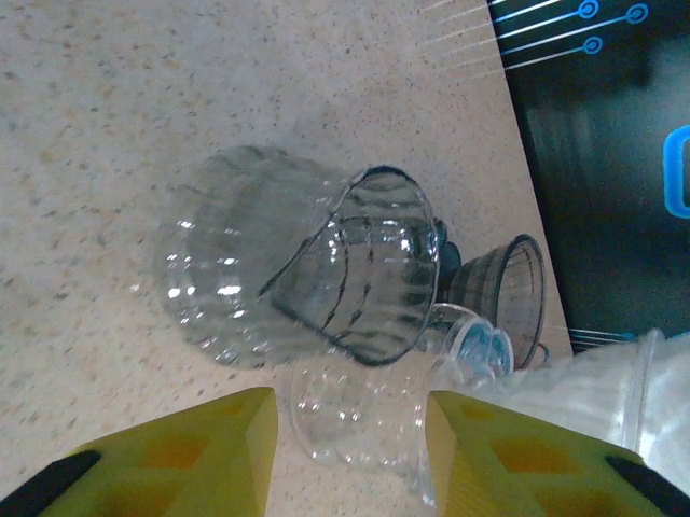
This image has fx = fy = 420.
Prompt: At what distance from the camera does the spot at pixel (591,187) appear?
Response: 0.55 meters

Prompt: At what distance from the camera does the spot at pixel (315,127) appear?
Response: 0.26 meters

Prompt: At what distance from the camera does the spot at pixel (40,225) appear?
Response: 0.16 meters

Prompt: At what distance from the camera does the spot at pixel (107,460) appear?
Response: 0.06 meters

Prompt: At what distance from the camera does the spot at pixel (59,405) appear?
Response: 0.16 meters

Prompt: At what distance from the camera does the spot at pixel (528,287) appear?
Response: 0.34 meters

